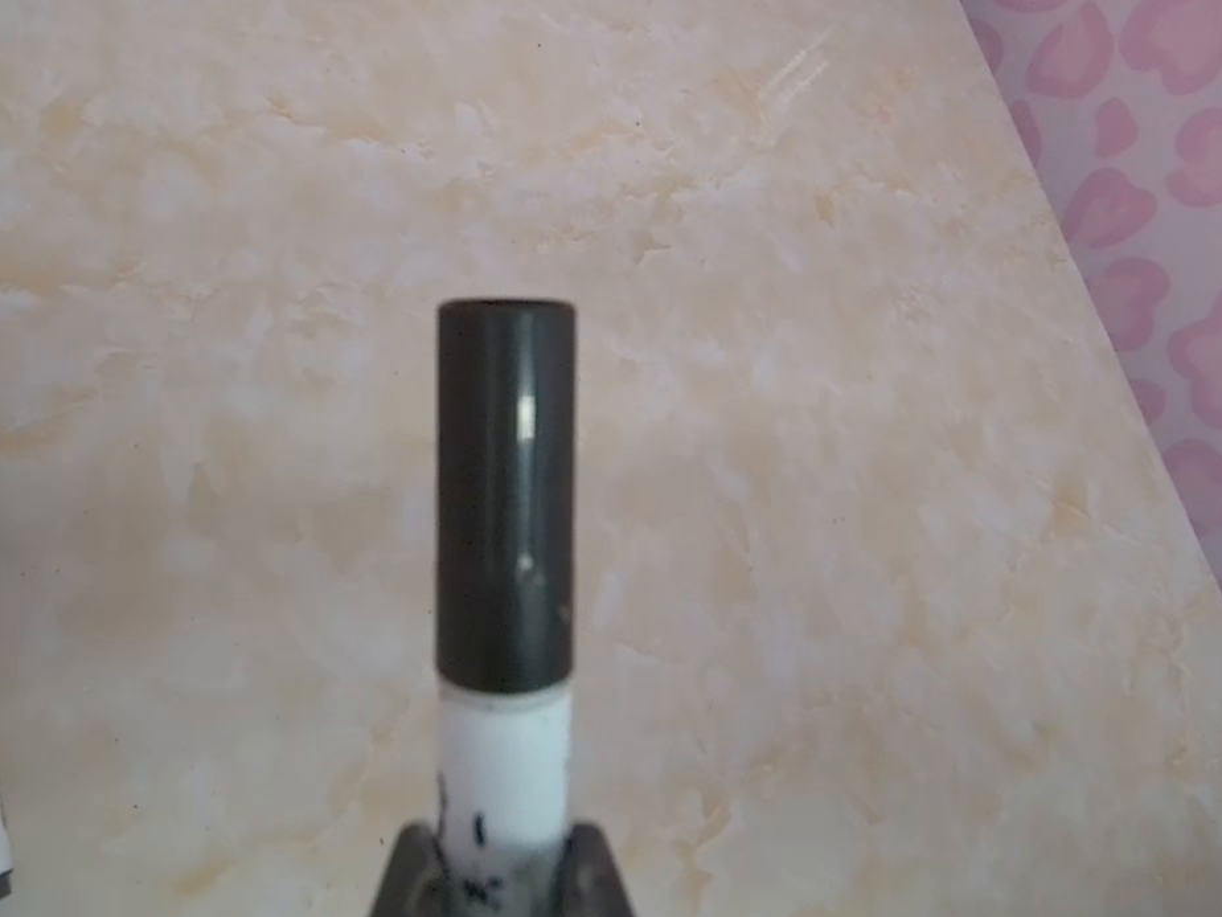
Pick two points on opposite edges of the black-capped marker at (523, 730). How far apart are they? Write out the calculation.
Physical span ≈ 1.2 cm
Opposite edges: (440, 729), (569, 731)
Span in the image = √((569 − 440)² + (731 − 729)²) = 129 px
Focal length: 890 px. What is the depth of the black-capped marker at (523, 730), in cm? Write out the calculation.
Depth = focal length × physical span ÷ span in the image = 890 × 1.2 ÷ 129 = 8.3 cm
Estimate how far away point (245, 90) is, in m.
0.353
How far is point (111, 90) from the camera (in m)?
0.325
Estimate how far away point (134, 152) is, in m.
0.320
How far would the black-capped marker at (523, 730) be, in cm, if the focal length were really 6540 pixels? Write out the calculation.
Depth = focal length × physical span ÷ span in the image = 6540 × 1.2 ÷ 129 = 60.8 cm
